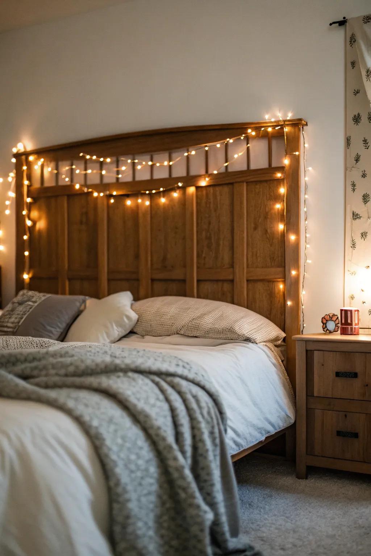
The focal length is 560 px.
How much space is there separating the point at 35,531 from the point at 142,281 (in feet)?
7.44

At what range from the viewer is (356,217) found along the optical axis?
9.52 feet

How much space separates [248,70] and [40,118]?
1581mm

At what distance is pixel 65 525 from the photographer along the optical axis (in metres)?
1.25

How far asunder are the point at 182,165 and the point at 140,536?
7.86ft

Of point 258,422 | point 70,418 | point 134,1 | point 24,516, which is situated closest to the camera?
point 24,516

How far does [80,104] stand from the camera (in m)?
3.76

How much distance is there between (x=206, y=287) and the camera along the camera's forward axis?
3246 millimetres

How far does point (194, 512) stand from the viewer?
1.50 metres

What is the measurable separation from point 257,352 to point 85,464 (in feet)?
4.60

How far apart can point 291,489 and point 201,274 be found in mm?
1295

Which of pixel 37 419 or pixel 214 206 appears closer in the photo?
pixel 37 419

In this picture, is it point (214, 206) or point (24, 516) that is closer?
point (24, 516)

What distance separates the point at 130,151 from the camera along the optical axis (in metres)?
3.49

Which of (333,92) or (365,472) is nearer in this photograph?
(365,472)

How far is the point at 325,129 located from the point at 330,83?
25 cm

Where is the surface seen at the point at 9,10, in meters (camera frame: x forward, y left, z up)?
(3.75, 1.19, 1.81)

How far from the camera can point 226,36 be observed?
3.25 meters

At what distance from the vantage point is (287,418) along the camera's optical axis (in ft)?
8.72

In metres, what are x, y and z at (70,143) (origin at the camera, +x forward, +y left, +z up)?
(3.70, 0.77, 0.89)

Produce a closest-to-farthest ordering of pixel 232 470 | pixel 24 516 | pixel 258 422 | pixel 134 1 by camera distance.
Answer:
pixel 24 516 < pixel 232 470 < pixel 258 422 < pixel 134 1

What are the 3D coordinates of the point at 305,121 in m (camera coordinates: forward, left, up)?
(3.03, -0.65, 0.86)

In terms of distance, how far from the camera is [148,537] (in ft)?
4.63
